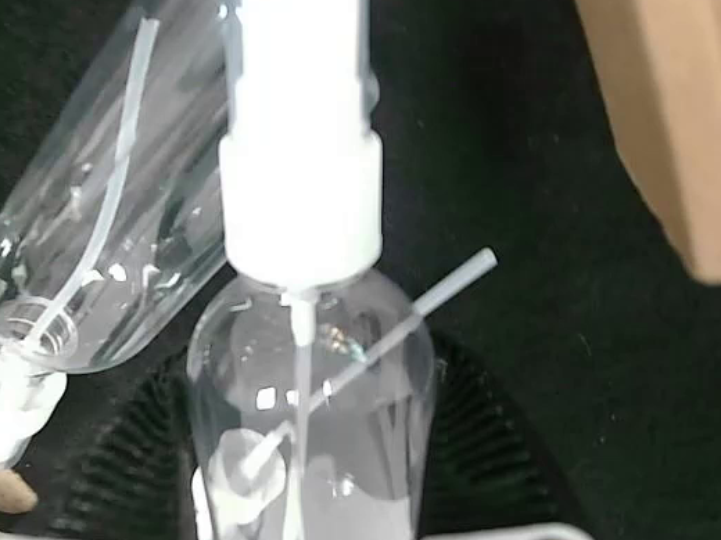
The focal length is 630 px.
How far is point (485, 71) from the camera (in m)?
0.125
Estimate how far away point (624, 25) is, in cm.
8.4
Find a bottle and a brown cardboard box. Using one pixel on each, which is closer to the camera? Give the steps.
Bottle: pixel (101, 244), depth ≈ 15.0 cm
Brown cardboard box: pixel (680, 18), depth ≈ 7.3 cm
Depths: 7.3 < 15.0
Closer: brown cardboard box
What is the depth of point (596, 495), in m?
0.180
